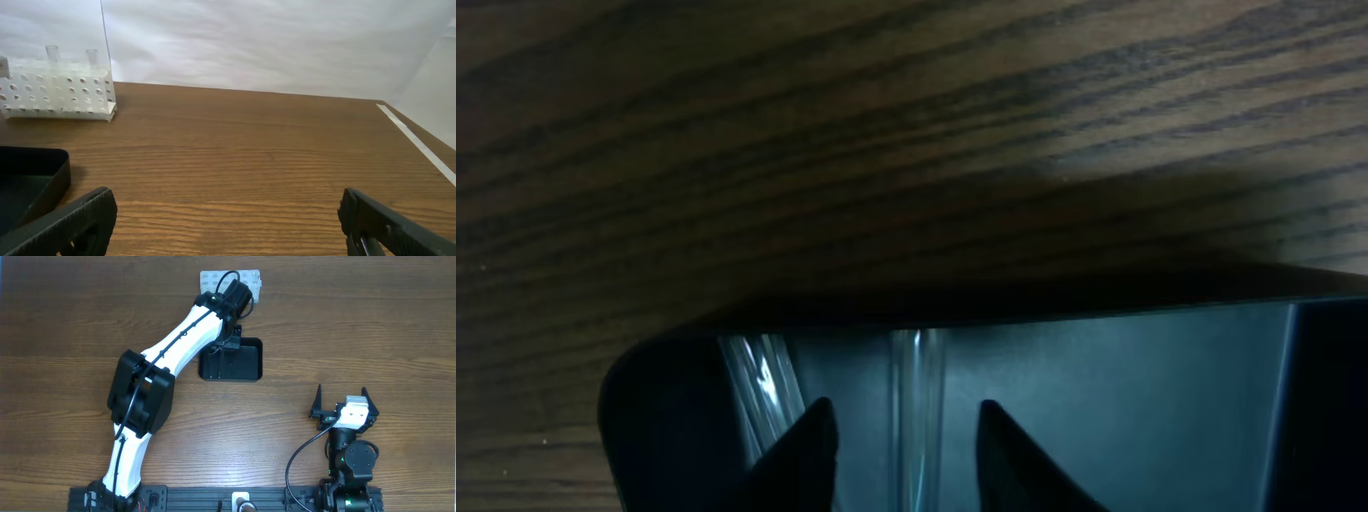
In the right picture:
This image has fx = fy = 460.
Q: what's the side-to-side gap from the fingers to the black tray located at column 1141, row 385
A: right by 2.7 inches
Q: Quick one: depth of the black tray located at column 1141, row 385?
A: 5.4 inches
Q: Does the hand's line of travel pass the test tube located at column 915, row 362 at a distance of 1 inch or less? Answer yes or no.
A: yes
